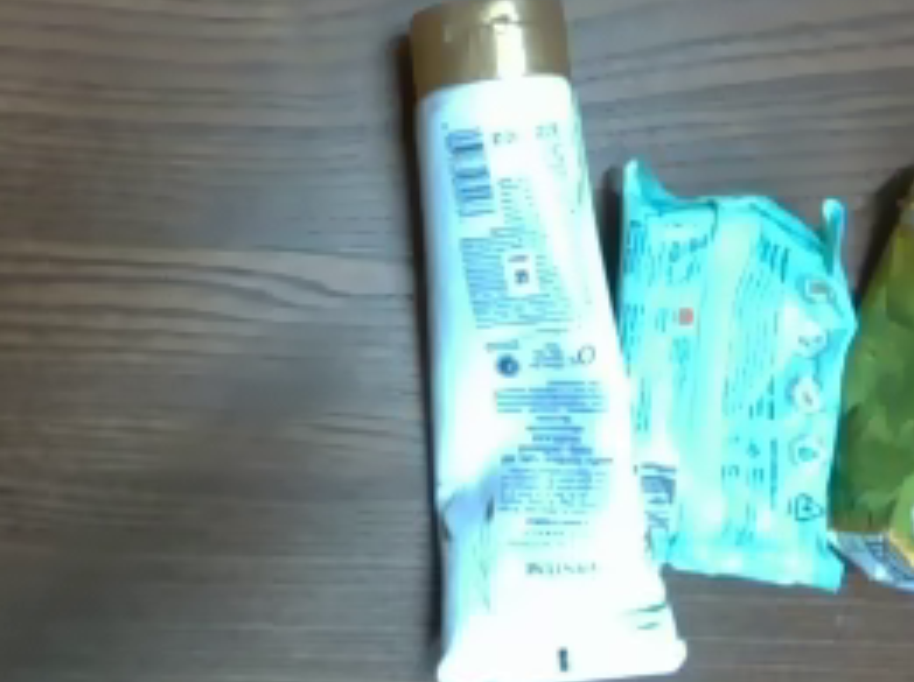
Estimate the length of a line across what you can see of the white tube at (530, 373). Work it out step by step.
Actual span ≈ 20.6 cm
Edges: (492, 2), (563, 681)
Span in the image = sqrt((563 - 492)^2 + (681 - 2)^2) = 683 px
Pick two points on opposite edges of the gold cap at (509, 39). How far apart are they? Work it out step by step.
Actual span ≈ 4.6 cm
Edges: (412, 53), (565, 31)
Span in the image = sqrt((565 - 412)^2 + (53 - 31)^2) = 155 px
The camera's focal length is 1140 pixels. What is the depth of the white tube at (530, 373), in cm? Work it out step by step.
Distance = focal length * actual span / span in the image = 1140 * 20.6 / 683 = 34.4 cm
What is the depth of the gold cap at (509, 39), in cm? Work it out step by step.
Distance = focal length * actual span / span in the image = 1140 * 4.6 / 155 = 33.8 cm
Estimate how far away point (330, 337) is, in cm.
36.7
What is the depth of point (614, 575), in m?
0.34
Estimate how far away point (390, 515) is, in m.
0.37
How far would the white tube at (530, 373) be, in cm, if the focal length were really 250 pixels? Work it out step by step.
Distance = focal length * actual span / span in the image = 250 * 20.6 / 683 = 7.5 cm
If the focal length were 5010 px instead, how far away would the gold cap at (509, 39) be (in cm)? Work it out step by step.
Distance = focal length * actual span / span in the image = 5010 * 4.6 / 155 = 148.7 cm
